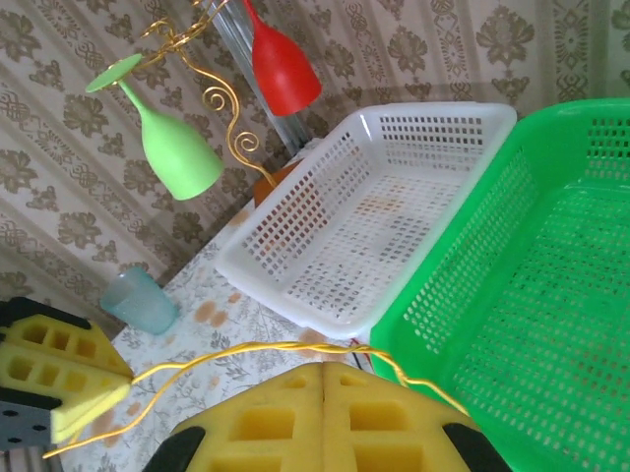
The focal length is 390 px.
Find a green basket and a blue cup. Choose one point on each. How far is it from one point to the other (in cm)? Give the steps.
Green basket: at (510, 315), depth ≈ 38.3 cm
Blue cup: at (134, 299), depth ≈ 55.6 cm
Offset across the image ≈ 46.0 cm
Depth offset = 55.6 - 38.3 = 17.3 cm
Total distance = √(offset across the image² + depth offset²) = √(46.0² + 17.3²) = 49.1 cm
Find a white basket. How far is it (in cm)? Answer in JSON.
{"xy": [329, 250], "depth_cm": 56.8}
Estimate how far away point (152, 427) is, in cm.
49.1
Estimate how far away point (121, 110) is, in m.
0.66
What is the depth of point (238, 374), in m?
0.49
